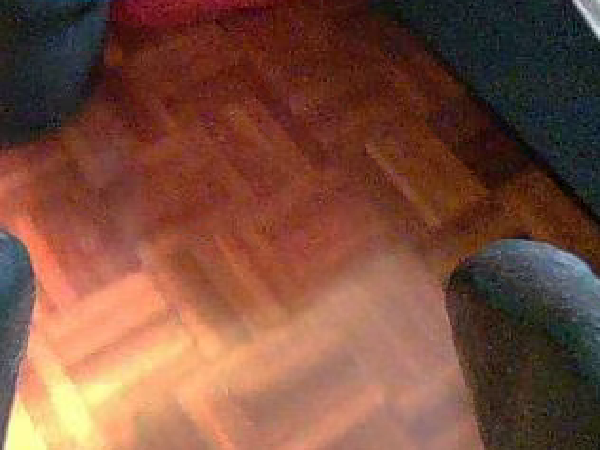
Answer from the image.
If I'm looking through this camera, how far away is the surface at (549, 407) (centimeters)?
~8.3 cm.
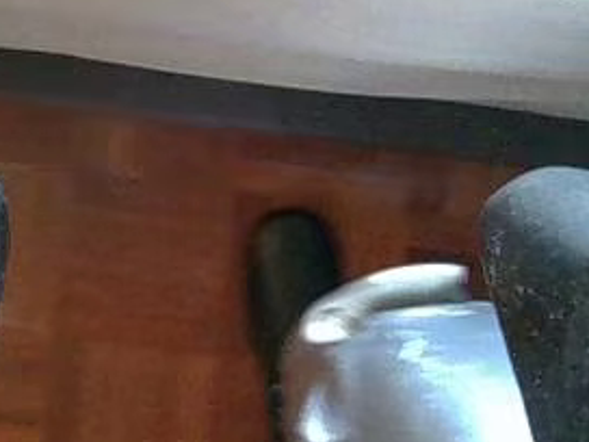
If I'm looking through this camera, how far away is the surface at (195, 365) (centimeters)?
~70.0 cm.
